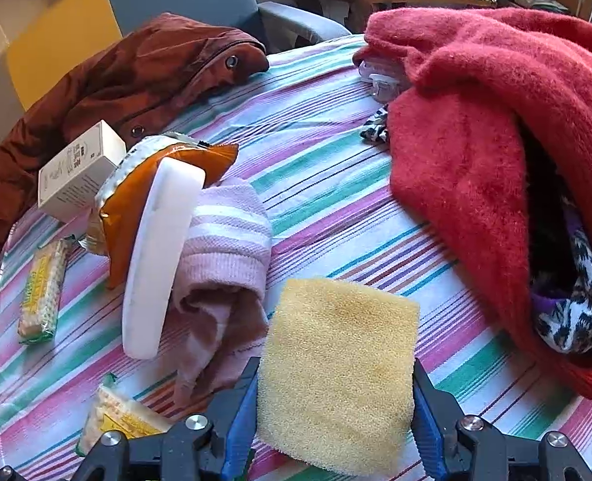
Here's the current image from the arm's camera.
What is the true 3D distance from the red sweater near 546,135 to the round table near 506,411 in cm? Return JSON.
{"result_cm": 13.3}
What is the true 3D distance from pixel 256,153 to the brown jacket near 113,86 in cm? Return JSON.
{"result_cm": 22.9}
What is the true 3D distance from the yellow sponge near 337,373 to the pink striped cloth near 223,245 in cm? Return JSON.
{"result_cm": 8.5}
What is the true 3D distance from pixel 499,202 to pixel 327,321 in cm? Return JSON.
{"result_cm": 9.5}
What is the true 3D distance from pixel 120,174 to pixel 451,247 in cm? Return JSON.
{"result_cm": 20.4}
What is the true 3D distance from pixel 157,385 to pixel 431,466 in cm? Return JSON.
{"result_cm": 14.8}
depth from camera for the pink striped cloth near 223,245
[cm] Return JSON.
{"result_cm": 14.7}
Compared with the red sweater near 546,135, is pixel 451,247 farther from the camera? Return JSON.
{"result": true}
